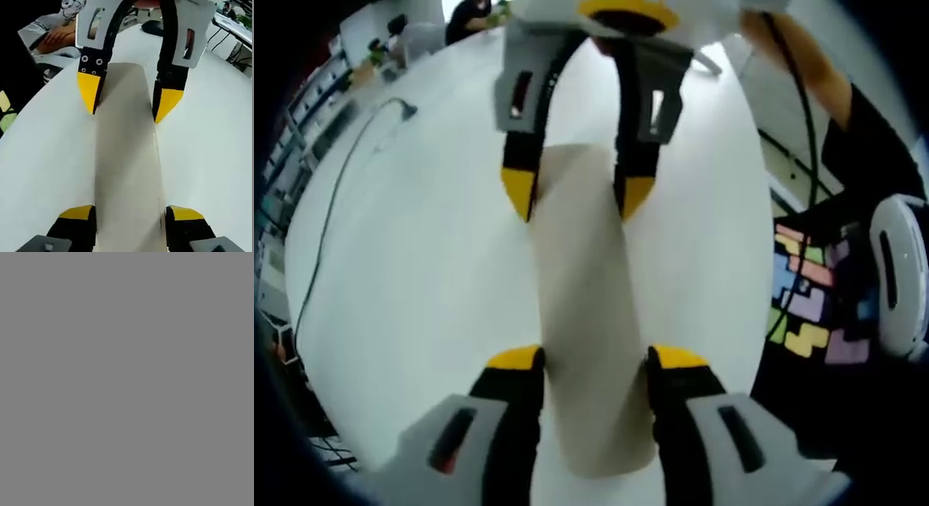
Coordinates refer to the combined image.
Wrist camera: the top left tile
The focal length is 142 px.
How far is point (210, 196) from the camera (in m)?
0.143
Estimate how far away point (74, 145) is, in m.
0.149
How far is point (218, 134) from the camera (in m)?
0.180
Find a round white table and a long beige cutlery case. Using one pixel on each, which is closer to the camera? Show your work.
Round white table: at (234, 164), depth ≈ 16.4 cm
Long beige cutlery case: at (127, 170), depth ≈ 12.2 cm
Comparison: 12.2 < 16.4
Answer: long beige cutlery case
